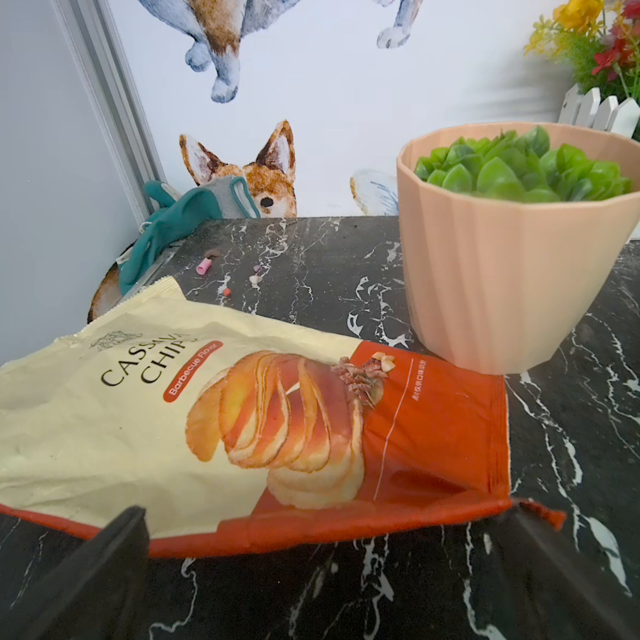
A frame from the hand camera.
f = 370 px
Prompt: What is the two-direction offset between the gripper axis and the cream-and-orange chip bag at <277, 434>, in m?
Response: 0.028 m left and 0.051 m down

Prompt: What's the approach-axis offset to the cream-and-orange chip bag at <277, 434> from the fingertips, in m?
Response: 0.085 m

